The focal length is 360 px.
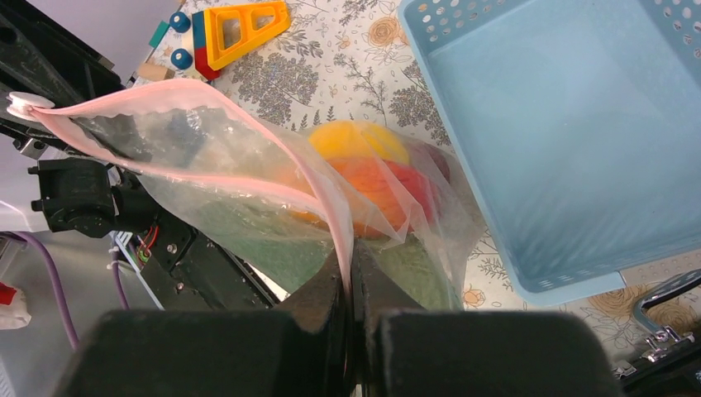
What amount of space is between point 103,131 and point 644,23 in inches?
17.19

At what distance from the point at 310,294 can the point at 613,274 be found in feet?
0.781

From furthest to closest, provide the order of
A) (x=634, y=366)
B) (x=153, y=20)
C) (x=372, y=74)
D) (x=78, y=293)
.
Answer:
1. (x=153, y=20)
2. (x=78, y=293)
3. (x=372, y=74)
4. (x=634, y=366)

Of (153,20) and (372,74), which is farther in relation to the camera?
(153,20)

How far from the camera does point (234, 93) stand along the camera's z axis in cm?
52.2

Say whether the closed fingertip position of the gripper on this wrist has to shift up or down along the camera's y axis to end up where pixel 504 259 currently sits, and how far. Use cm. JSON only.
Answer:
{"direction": "down", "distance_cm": 2.3}

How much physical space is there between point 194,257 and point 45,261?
1.150 ft

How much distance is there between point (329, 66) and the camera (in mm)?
461

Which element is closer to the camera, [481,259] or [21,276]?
[481,259]

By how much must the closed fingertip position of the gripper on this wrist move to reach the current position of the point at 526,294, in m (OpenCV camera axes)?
(0.124, 0.047, 0.104)

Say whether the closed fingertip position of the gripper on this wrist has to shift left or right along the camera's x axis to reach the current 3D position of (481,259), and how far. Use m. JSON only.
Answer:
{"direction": "right", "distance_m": 0.125}

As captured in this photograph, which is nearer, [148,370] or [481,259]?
[148,370]

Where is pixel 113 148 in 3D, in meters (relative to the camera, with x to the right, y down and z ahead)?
(-0.119, -0.027, 0.175)

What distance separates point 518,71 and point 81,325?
0.727 m

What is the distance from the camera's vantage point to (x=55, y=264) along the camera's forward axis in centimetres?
63.1

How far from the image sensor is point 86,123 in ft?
0.570

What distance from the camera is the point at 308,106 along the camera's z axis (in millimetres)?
463

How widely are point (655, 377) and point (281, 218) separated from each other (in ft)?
0.945

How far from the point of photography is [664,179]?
300 mm

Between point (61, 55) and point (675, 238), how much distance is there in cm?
45.5

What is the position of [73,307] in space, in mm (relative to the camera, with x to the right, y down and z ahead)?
(-468, 175, 590)

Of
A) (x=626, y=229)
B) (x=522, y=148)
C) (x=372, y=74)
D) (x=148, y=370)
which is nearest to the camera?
(x=148, y=370)

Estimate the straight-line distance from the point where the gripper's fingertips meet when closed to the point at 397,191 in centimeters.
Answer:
9.1

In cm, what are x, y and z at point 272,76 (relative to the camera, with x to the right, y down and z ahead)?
(-11.4, -17.6, 49.8)

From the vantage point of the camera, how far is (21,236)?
0.684 meters

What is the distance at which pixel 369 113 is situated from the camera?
42.5 cm

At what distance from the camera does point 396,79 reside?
418 mm
